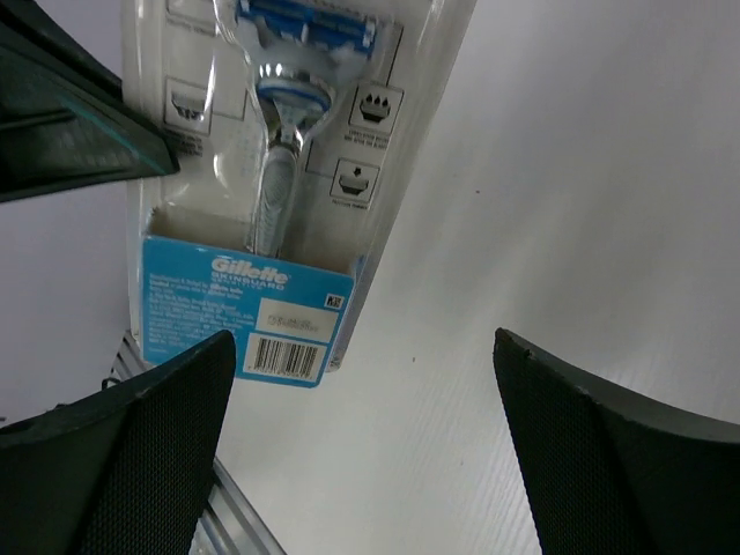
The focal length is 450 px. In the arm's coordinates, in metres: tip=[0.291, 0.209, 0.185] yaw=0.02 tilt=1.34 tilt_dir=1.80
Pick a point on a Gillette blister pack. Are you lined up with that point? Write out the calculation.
Gillette blister pack: pixel (294, 106)
Spot straight below the gripper: (560, 395)
Gap right in the image ≈ 0.003 m
Gap up in the image ≈ 0.072 m
Image right, in the arm's axes = (cos(yaw), sin(yaw)) = (cos(0.02), sin(0.02)) = (1.000, 0.020)
Image up, in the arm's axes = (-sin(yaw), cos(yaw)) = (-0.020, 1.000)
Move = gap right × image right + gap up × image up = 0.003 × (1.000, 0.020) + 0.072 × (-0.020, 1.000) = (0.002, 0.072) m
Goal = tip + move = (0.291, 0.209) + (0.002, 0.072) = (0.293, 0.281) m
Distance to move = √(0.002² + 0.072²) = 0.072 m
Lined up (within 0.02 m)? 0.072 ≥ 0.02, so no
